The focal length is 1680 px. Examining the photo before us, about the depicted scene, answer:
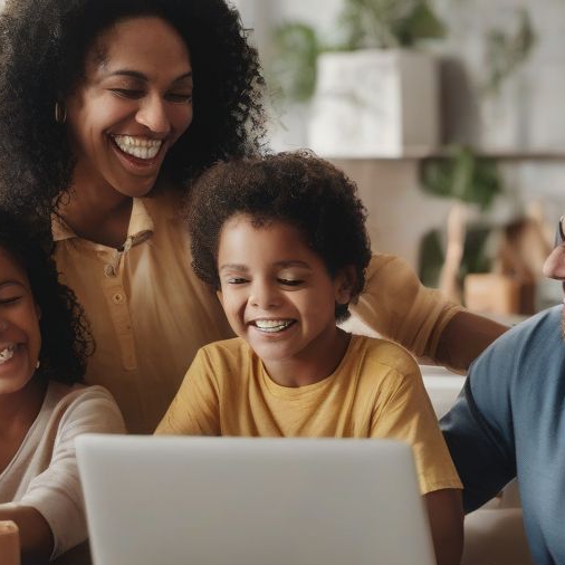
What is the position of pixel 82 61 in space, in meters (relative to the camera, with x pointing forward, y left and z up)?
(2.25, 0.27, 0.30)

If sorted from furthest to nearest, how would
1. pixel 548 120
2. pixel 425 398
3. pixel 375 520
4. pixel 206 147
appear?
pixel 548 120 → pixel 206 147 → pixel 425 398 → pixel 375 520

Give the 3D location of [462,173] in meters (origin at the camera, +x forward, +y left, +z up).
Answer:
(6.08, -0.65, 0.39)

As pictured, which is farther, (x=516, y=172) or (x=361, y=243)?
(x=516, y=172)

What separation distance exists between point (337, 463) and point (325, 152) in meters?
4.73

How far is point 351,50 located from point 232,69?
12.9 ft

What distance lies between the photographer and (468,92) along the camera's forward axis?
639 centimetres

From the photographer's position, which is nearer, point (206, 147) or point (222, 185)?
point (222, 185)

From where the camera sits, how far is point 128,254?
89.9 inches

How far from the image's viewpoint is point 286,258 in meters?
1.94

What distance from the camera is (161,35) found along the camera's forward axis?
223 cm

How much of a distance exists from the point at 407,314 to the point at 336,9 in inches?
180

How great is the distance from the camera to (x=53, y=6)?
2.26m

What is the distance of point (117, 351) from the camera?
7.43 feet

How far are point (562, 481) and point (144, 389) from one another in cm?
62

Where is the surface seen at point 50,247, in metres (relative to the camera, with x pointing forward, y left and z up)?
(2.24, 0.31, 0.05)

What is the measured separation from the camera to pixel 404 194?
623 cm

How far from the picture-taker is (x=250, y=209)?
1960 mm

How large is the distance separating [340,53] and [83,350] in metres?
4.22

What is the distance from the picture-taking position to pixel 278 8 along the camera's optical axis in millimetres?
6875

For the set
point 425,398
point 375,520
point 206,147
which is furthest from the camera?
point 206,147

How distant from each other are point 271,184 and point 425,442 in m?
0.35

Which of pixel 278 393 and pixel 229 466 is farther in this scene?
pixel 278 393
